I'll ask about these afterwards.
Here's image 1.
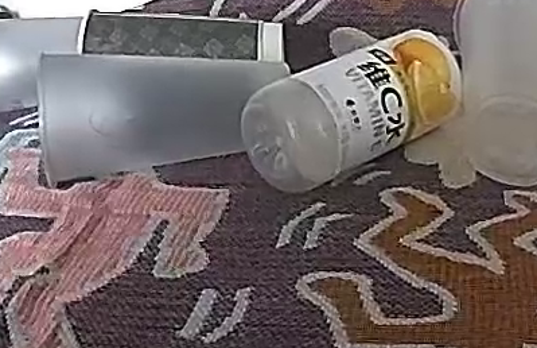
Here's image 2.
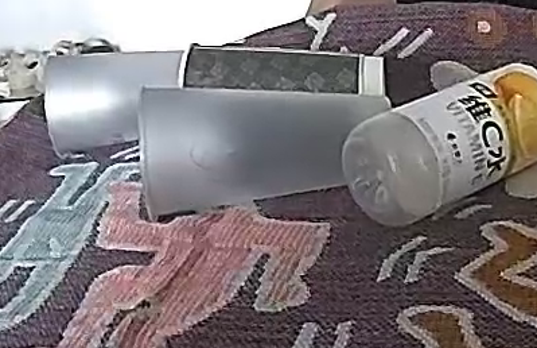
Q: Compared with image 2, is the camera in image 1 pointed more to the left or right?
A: right
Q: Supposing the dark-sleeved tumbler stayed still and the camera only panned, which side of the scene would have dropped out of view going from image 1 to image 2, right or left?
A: right
